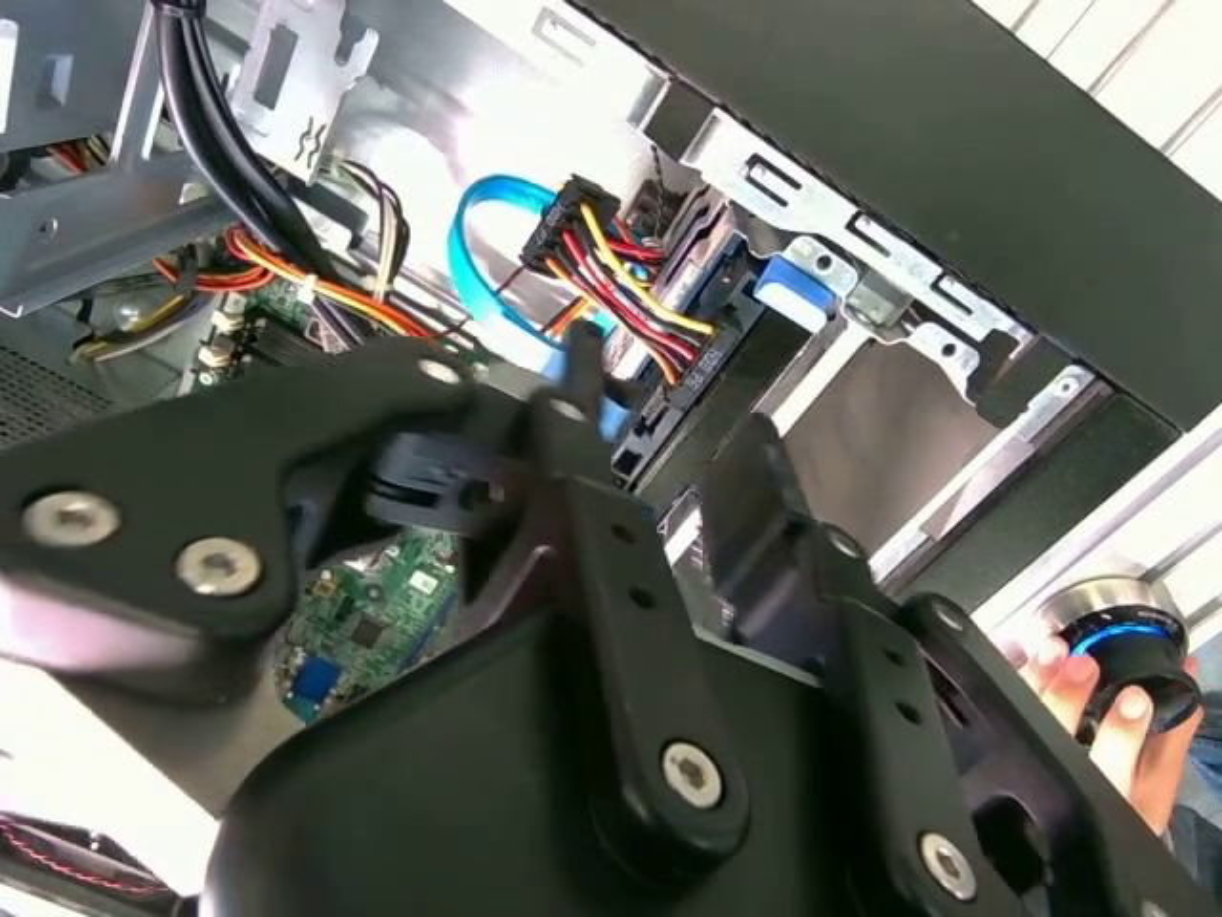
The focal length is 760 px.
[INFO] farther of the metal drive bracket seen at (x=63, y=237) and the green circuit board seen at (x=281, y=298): green circuit board
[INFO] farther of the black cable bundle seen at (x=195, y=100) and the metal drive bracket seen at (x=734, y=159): black cable bundle
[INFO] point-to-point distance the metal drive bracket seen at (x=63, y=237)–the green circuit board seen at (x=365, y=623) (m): 0.266
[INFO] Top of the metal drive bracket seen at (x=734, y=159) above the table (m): 0.171
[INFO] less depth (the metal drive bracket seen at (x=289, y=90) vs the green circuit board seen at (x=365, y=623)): metal drive bracket
